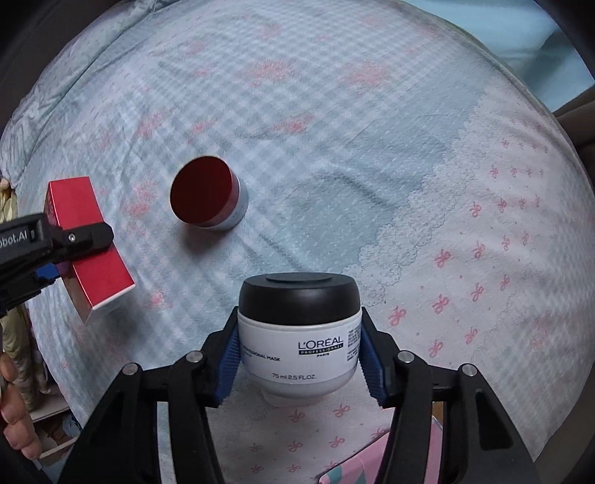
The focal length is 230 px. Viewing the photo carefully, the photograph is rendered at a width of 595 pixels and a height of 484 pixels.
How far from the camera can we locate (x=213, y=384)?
65 mm

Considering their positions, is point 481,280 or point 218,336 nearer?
point 218,336

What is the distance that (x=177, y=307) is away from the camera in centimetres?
17.2

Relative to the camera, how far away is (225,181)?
0.462 feet

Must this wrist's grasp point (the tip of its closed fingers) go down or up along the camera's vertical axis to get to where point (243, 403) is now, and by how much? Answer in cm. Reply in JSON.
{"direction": "down", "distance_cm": 9.0}

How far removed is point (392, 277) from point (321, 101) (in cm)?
16.1

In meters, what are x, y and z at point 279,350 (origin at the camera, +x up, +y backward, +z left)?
(-0.034, -0.074, 0.007)

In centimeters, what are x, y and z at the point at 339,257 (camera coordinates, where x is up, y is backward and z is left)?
(-0.4, -16.0, -2.9)

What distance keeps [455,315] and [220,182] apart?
20.0cm

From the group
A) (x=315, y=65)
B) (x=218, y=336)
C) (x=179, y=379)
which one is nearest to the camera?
(x=179, y=379)

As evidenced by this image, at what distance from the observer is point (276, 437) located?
15.1 cm

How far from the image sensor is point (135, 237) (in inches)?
7.29

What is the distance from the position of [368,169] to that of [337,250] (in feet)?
0.220

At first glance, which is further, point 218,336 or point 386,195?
point 386,195

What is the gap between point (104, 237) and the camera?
11.5cm

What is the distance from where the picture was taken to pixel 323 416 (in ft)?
0.490

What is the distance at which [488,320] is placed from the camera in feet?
0.457

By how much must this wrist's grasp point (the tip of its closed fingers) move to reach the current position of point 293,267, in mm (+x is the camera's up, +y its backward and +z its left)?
(26, -34, 4)

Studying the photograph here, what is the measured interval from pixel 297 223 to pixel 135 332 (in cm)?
19.1

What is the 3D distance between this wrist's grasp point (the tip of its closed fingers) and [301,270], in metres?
0.041

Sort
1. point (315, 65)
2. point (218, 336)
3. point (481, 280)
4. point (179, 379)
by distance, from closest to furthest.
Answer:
point (179, 379), point (218, 336), point (481, 280), point (315, 65)

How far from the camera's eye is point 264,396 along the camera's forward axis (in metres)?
0.156

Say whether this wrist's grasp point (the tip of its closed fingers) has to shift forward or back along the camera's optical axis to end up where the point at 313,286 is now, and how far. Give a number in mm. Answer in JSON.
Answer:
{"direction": "back", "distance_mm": 45}

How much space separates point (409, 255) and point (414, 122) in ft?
0.397

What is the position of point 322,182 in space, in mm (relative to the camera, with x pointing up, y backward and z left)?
(52, -166, -18)

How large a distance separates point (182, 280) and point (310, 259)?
10.7 cm

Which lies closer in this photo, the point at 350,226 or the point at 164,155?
the point at 350,226
